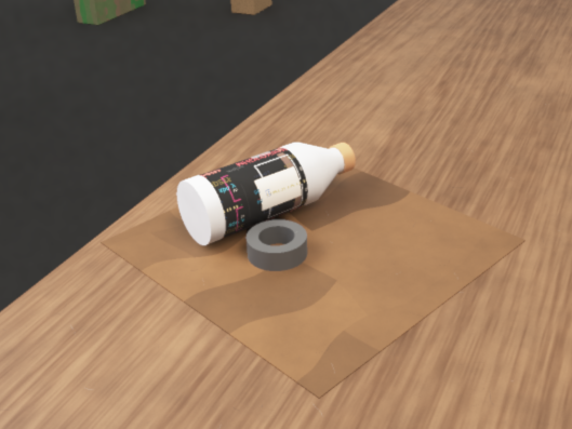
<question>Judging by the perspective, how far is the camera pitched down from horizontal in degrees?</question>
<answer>~31°</answer>
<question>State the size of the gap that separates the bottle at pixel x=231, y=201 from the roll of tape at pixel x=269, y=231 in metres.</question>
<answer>~0.007 metres</answer>
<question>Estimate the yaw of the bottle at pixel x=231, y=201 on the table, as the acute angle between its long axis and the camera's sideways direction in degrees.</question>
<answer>~35°</answer>
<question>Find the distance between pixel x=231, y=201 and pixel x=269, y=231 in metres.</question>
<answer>~0.045 metres</answer>
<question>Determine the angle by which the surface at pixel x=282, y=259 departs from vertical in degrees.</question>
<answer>~0°</answer>
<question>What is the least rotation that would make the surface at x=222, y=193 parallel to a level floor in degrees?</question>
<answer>~43°</answer>
